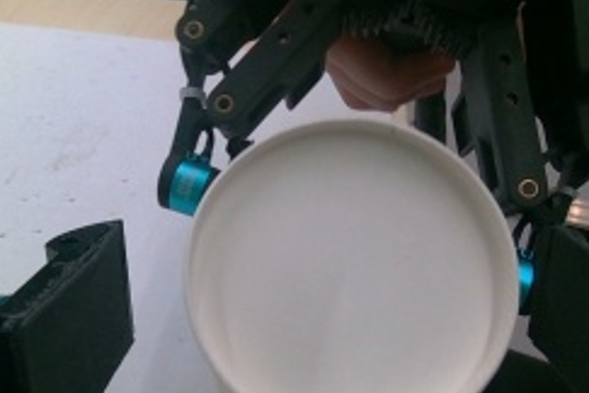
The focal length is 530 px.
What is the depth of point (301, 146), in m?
0.100
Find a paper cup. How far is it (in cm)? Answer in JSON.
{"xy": [352, 275], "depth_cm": 9.2}
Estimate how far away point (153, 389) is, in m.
0.237
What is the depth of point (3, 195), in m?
0.308
